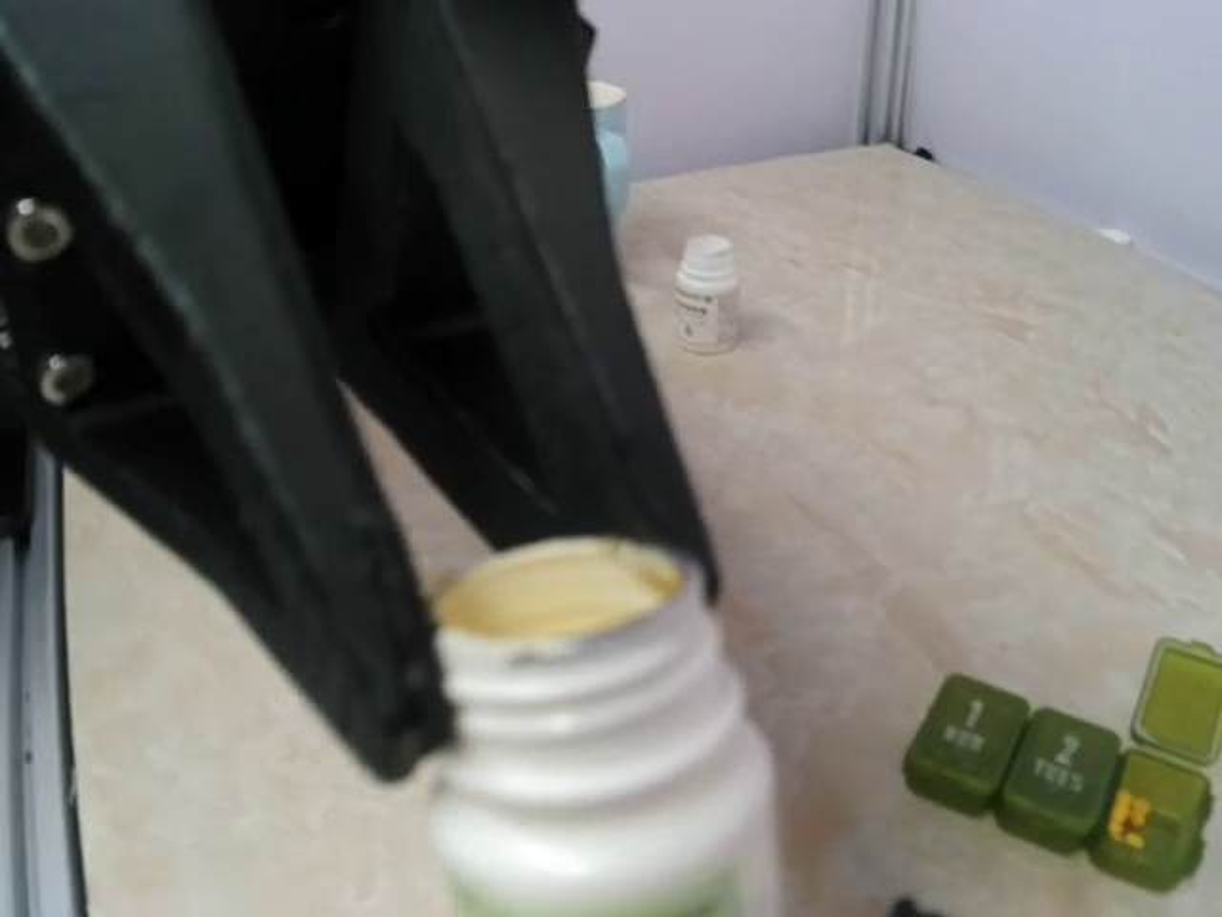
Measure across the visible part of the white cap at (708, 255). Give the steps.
True size ≈ 2.5 cm
Endpoints: (684, 255), (732, 255)
Size in pixels = 732 - 684 = 48 px
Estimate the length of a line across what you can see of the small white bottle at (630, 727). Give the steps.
True size ≈ 2.2 cm
Endpoints: (457, 727), (753, 727)
Size in pixels = 753 - 457 = 296 px
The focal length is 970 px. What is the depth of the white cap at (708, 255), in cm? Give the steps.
Distance = focal length × true size / size in pixels = 970 × 2.5 / 48 = 50.5 cm
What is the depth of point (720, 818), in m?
0.068
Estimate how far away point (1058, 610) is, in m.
0.348
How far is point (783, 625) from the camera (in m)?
0.349
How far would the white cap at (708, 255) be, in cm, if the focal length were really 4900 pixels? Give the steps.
Distance = focal length × true size / size in pixels = 4900 × 2.5 / 48 = 255.2 cm
